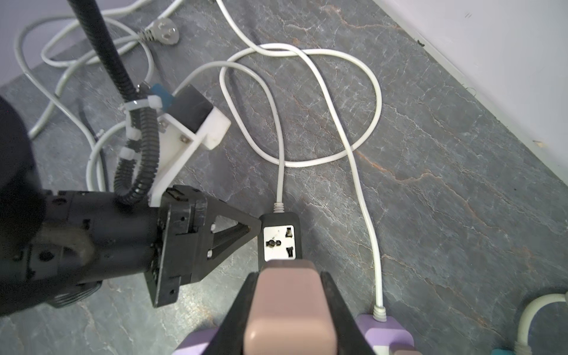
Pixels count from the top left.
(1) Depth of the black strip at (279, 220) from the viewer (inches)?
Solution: Maybe 9 in.
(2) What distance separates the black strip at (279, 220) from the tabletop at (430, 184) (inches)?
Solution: 8 in
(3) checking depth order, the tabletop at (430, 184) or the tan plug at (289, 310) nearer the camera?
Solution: The tan plug is in front.
